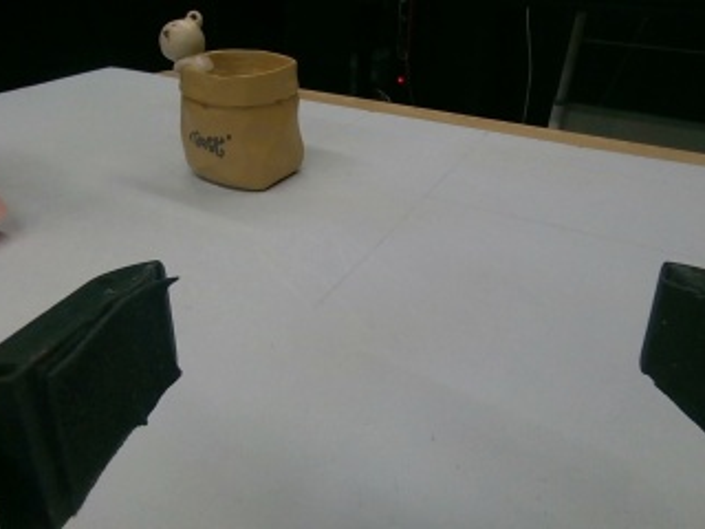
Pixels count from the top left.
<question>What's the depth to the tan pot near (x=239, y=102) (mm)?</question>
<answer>The camera is 290 millimeters from the tan pot near (x=239, y=102).</answer>
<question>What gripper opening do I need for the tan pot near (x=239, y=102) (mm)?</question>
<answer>About 76 millimeters, judging by the image.</answer>
